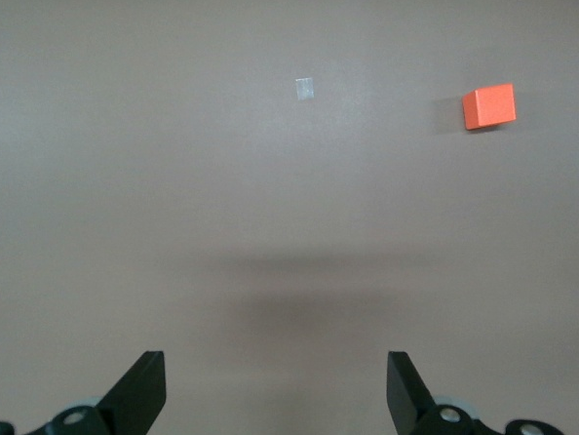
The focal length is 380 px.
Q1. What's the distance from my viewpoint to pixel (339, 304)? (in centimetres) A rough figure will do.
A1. The estimated depth of pixel (339, 304) from the camera is 59cm.

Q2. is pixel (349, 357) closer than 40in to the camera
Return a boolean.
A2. True

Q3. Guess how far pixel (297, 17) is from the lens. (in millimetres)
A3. From the lens, pixel (297, 17) is about 541mm away.

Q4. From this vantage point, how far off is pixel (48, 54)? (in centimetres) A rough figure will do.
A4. Pixel (48, 54) appears at a camera distance of 58cm.

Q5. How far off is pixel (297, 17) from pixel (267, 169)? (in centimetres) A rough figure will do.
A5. The 3D distance between pixel (267, 169) and pixel (297, 17) comes to 22cm.

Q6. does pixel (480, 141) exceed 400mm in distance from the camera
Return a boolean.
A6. True

